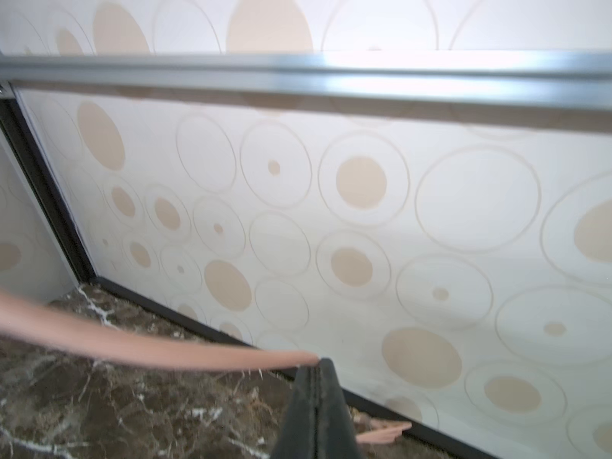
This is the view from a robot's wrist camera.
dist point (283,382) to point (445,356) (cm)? About 25cm
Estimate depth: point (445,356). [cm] About 34cm
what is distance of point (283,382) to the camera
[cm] About 43cm
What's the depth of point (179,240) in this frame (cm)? About 48cm
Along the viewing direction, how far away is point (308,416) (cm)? About 7cm
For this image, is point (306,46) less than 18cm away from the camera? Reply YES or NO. NO
